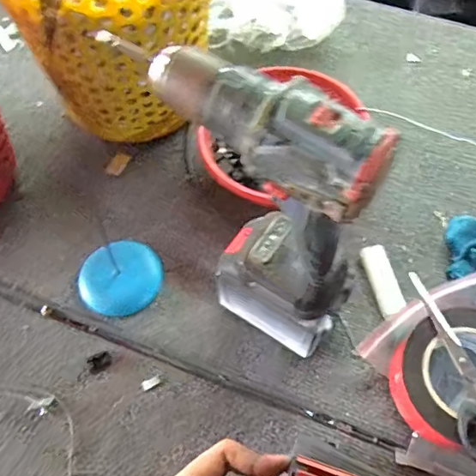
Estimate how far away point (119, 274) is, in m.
0.53
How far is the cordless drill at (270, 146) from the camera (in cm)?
39.6
